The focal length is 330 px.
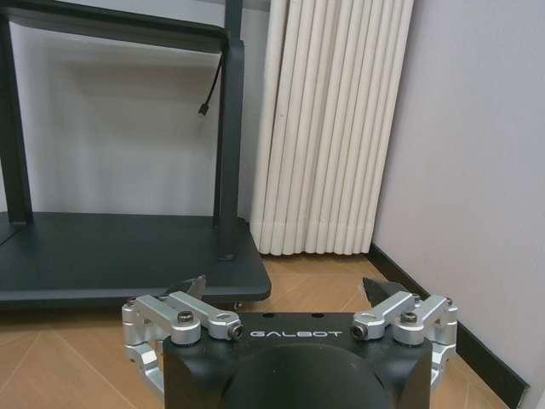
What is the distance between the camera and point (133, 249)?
0.814 meters

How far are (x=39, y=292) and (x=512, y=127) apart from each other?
0.938 metres

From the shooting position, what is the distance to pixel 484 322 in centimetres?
66.7

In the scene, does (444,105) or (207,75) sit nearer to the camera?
(444,105)

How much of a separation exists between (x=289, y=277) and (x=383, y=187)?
40.1 cm

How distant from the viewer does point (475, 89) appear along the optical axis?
2.294ft

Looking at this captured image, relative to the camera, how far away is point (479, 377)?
651 millimetres

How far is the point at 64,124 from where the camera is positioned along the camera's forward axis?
3.103 feet

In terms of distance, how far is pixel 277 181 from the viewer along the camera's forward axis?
3.092ft

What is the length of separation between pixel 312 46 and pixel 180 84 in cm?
38.8

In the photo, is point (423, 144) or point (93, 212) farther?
point (93, 212)

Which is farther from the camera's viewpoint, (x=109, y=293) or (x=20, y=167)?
(x=20, y=167)

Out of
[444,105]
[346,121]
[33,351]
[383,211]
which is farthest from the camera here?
[383,211]

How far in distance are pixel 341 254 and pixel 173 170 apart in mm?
606

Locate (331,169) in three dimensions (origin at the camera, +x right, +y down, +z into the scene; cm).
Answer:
(18.2, -10.6, 95.9)

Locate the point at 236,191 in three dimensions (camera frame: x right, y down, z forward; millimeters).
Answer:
(-75, -35, 787)

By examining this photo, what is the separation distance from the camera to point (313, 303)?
2.732 ft

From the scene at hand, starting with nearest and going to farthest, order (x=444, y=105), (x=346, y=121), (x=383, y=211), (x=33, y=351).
(x=33, y=351) < (x=444, y=105) < (x=346, y=121) < (x=383, y=211)

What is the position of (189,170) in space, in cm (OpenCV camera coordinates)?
(-24.6, -11.1, 104.6)

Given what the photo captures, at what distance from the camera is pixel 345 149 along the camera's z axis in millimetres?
948

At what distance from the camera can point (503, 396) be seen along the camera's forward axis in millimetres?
606

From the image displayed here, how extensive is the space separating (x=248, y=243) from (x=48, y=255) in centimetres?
47.1

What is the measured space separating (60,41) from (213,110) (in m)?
0.431
